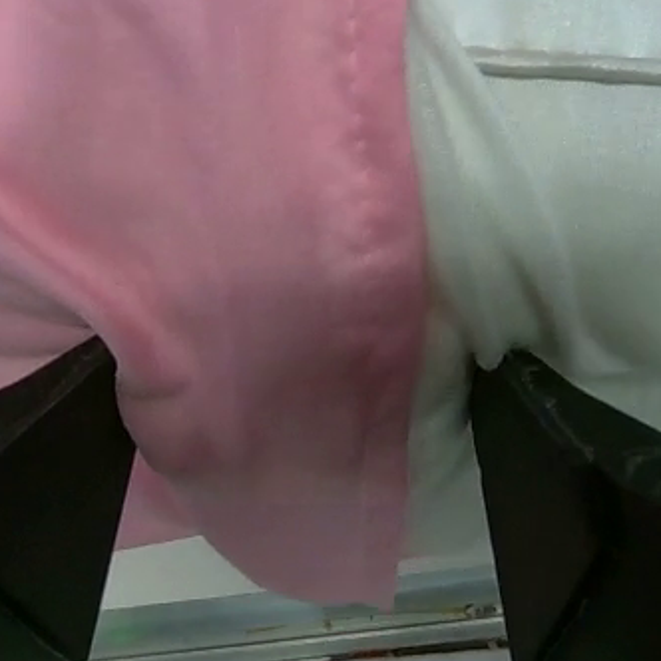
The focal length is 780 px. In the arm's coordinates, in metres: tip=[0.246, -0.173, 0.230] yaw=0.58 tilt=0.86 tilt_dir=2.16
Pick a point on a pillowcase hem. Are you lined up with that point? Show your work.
Pillowcase hem: at (367, 269)
Going straight down, the gripper lands at: (303, 344)
Error right in the picture: about 0.012 m
Error up in the picture: about 0.016 m
Picture right, in the arm's axes = (cos(yaw), sin(yaw)) = (cos(0.58), sin(0.58)) = (0.836, 0.548)
Picture up, in the arm's axes = (-sin(yaw), cos(yaw)) = (-0.548, 0.836)
Move = error right * picture right + error up * picture up = 0.012 * (0.836, 0.548) + 0.016 * (-0.548, 0.836) = (0.001, 0.020) m
New position = tip + move = (0.246, -0.173) + (0.001, 0.020) = (0.247, -0.153) m
Length of the move = sqrt(0.001^2 + 0.020^2) = 0.02002 m
Lined up (within 0.02 m)? 0.02002 >= 0.02, so no
